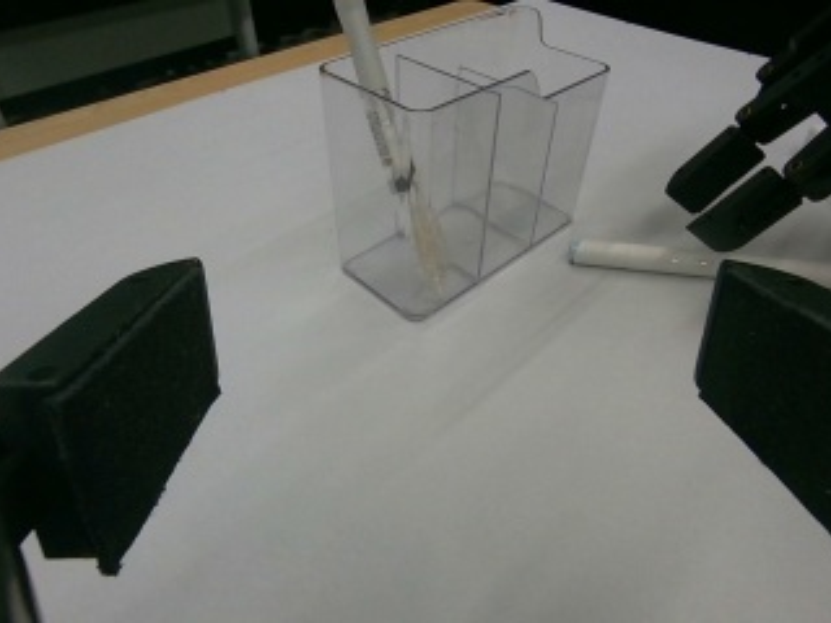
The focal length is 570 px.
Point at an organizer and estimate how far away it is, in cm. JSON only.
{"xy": [489, 110], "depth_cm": 21.4}
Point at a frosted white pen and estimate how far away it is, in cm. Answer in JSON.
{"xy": [627, 255], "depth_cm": 28.4}
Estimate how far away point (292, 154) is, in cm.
38.0
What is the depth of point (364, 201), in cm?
24.3
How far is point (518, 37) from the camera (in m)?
0.29
